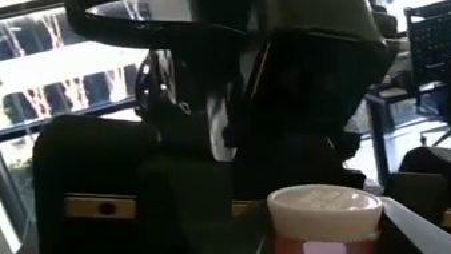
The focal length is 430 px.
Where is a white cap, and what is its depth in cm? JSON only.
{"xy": [320, 213], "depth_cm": 9.2}
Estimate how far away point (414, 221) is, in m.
0.090
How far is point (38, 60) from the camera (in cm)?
311.2
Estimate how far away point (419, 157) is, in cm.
20.2
